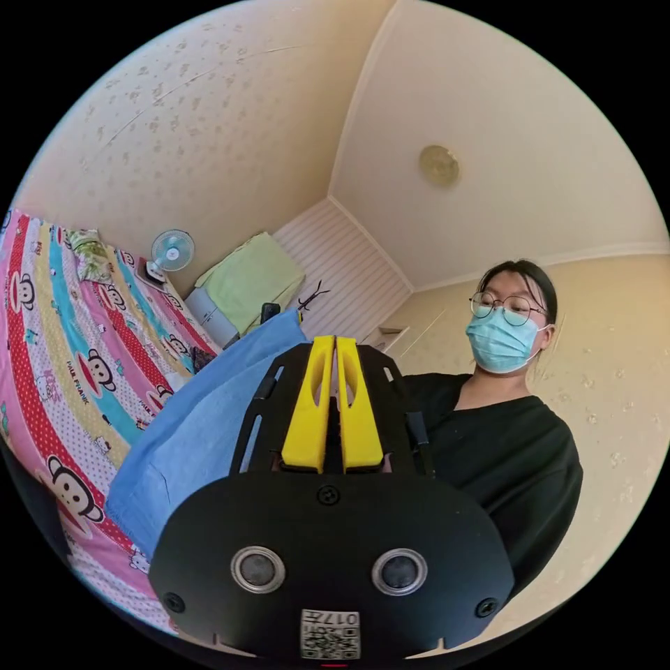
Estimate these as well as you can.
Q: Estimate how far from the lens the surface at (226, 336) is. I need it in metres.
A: approximately 1.98m
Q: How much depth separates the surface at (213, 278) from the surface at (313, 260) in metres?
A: approximately 0.51m
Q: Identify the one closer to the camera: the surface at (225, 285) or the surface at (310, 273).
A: the surface at (225, 285)
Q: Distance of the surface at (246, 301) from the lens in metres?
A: approximately 2.02m
